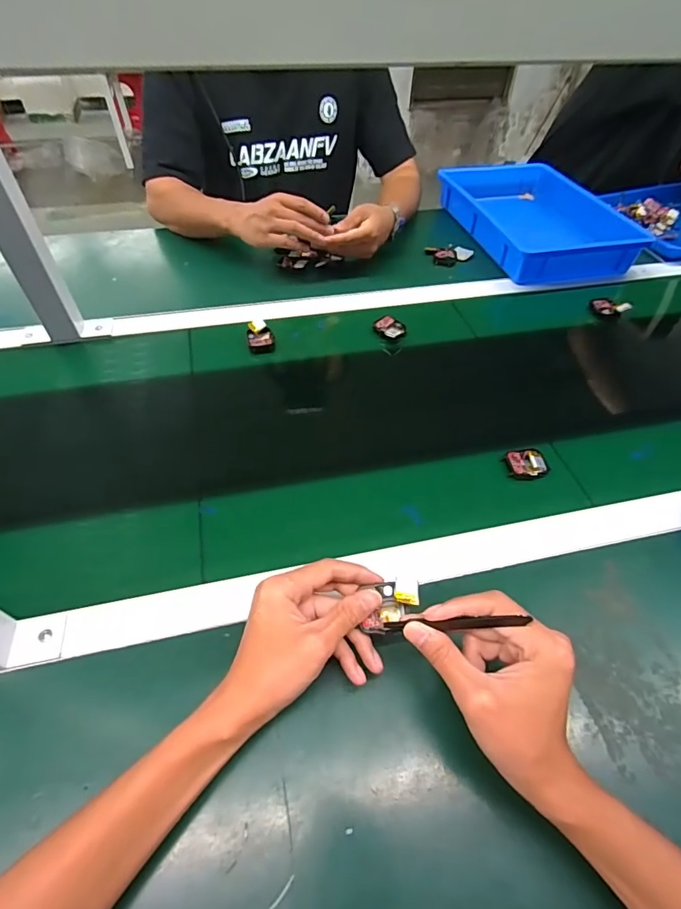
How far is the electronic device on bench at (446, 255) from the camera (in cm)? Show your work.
Opposite edges: (425, 254), (474, 252)
Actual size ≈ 8.8 cm
Apparent size = sqrt((474 - 425)^2 + (254 - 252)^2) = 49 px
Focal length ≈ 450 px
Depth = focal length * actual size / apparent size = 450 * 8.8 / 49 = 80.8 cm
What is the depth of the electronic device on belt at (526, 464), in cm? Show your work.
Opposite edges: (505, 464), (547, 464)
Actual size ≈ 4.8 cm
Apparent size = 547 - 505 = 42 px
Depth = focal length * actual size / apparent size = 450 * 4.8 / 42 = 51.4 cm
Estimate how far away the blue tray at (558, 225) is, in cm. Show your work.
Opposite edges: (443, 168), (611, 279)
Actual size ≈ 38.0 cm
Apparent size = sqrt((611 - 443)^2 + (279 - 168)^2) = 201 px
Depth = focal length * actual size / apparent size = 450 * 38.0 / 201 = 85.1 cm
